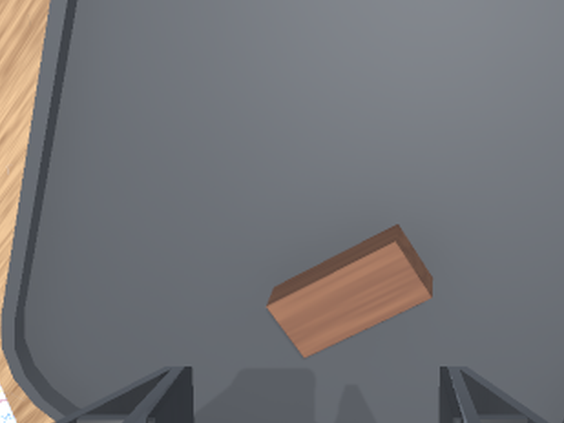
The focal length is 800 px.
The depth of the block at (351,292) is 339 millimeters.
The camera is separated from the tray at (338,106) by 326 millimeters.
The point at (490,35) sits 302 millimeters from the camera.
